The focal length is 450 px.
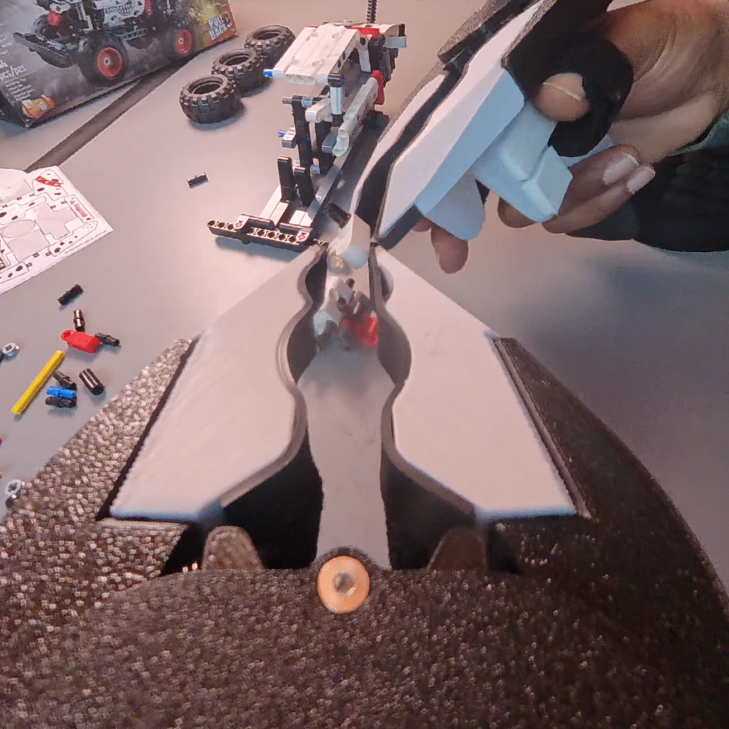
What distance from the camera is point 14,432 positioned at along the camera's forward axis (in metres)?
0.244

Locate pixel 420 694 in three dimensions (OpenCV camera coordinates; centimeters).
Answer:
(0.5, 3.1, 4.9)

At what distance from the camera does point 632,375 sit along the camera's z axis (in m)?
0.222

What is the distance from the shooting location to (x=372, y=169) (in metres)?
0.161

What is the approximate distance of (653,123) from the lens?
190 mm

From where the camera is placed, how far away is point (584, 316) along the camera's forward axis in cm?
24.2

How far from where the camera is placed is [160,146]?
38.0 centimetres

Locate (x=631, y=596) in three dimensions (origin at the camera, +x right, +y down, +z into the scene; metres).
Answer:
(0.032, 0.027, 0.061)

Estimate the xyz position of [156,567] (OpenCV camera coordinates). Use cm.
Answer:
(-2.7, 2.5, 6.1)

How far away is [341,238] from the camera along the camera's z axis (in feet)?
0.499

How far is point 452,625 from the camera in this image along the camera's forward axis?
0.054 metres

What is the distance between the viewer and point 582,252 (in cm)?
26.3
